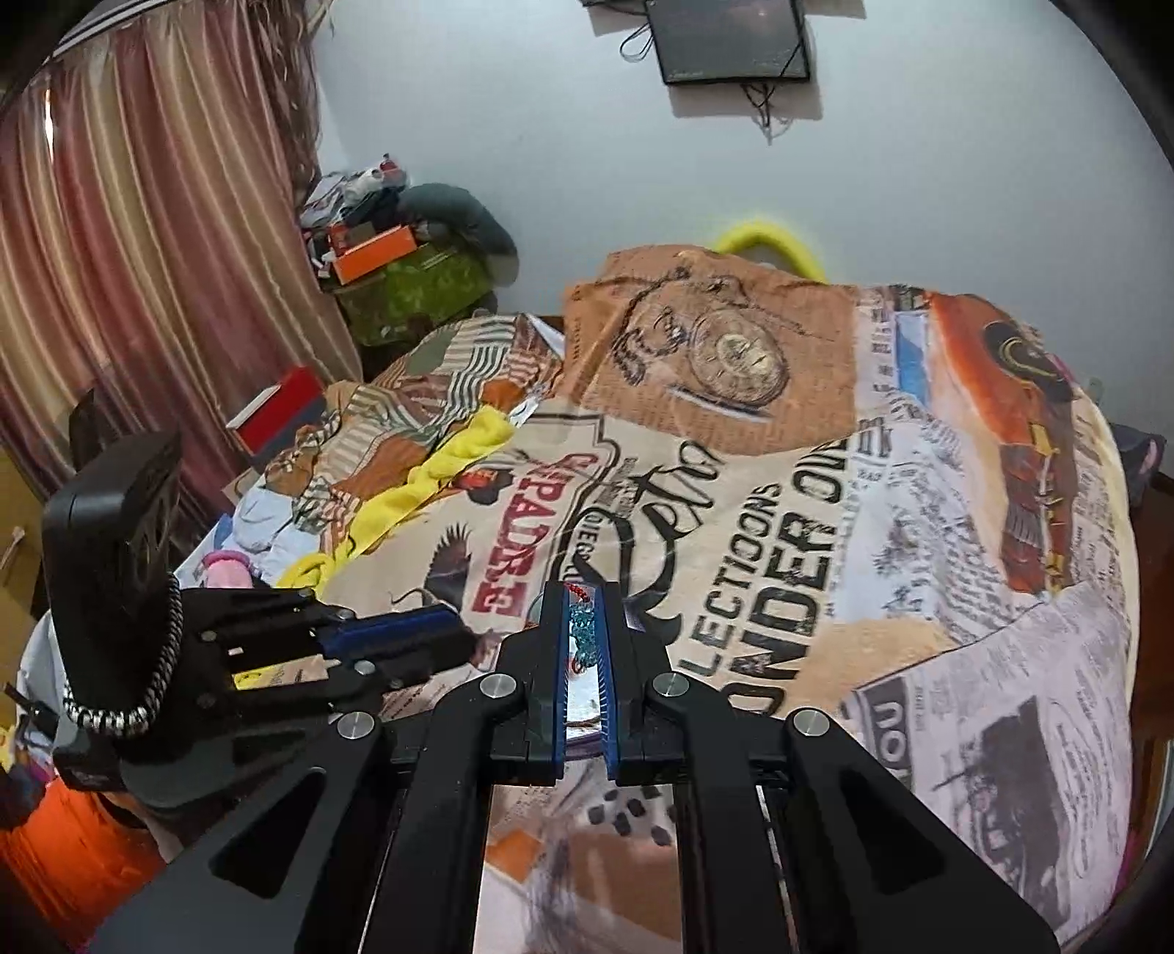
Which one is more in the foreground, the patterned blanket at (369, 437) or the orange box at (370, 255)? the patterned blanket
